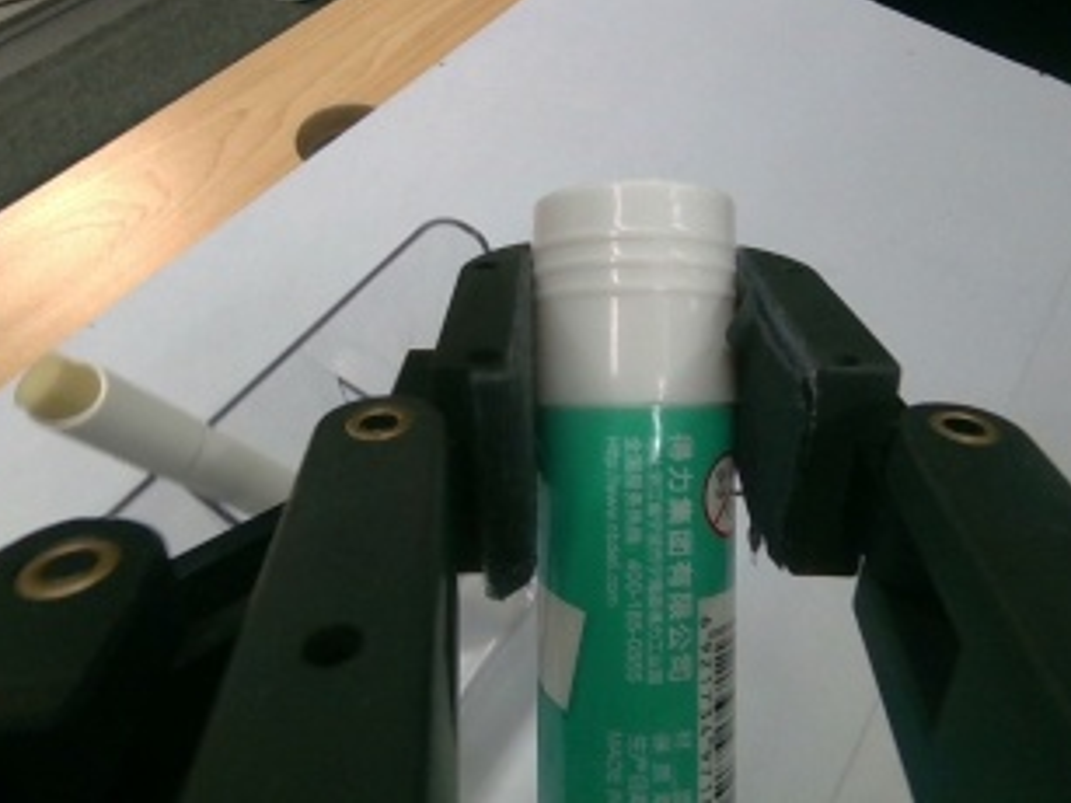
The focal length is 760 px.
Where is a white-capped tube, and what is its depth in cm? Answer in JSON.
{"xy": [71, 396], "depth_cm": 12.3}
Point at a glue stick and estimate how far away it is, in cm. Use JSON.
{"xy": [633, 239], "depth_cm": 9.6}
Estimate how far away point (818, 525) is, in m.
0.083
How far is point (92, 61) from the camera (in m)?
1.302
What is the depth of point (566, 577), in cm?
9.4
